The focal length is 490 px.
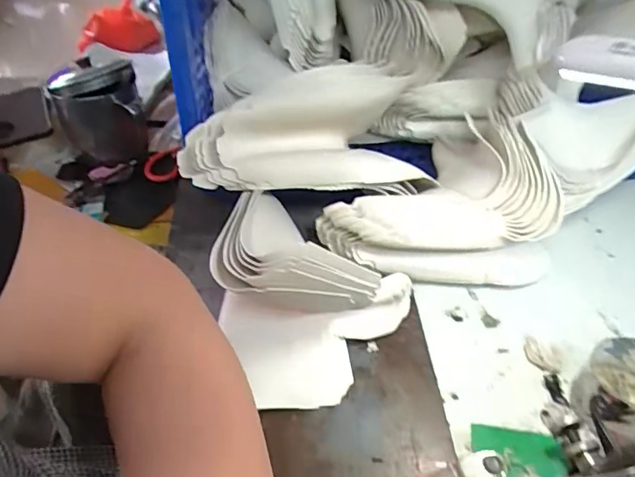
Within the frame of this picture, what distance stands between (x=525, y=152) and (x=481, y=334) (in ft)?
0.560

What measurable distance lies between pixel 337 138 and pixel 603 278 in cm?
31.3

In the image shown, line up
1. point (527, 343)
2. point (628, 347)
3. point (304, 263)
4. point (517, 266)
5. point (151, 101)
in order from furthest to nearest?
point (151, 101) > point (517, 266) > point (527, 343) > point (628, 347) > point (304, 263)

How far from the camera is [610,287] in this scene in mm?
501

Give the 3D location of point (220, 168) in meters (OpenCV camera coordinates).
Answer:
(-0.093, -0.067, 0.472)

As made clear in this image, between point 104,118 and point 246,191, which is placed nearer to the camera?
point 246,191

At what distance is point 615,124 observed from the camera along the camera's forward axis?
0.551 m

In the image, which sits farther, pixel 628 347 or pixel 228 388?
pixel 628 347

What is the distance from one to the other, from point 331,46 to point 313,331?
36.7 cm

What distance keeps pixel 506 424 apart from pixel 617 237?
0.953 ft

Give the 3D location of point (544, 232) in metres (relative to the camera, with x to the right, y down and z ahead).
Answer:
(0.196, -0.005, 0.423)

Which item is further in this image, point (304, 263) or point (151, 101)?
point (151, 101)

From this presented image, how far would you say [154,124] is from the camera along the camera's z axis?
81.1 centimetres

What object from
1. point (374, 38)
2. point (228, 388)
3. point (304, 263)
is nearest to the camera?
point (228, 388)

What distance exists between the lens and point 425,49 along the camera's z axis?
0.537 meters

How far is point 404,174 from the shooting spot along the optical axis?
46.6 cm

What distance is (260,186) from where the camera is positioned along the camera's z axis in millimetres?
475

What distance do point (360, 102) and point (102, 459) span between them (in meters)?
0.394

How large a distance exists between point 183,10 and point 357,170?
256mm

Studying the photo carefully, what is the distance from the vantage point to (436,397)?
41.3cm

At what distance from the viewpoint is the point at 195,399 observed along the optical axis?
10.09 inches

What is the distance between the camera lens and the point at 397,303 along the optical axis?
17.59 inches

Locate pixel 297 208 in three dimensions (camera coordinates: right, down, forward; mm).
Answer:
(-23, -36, 578)
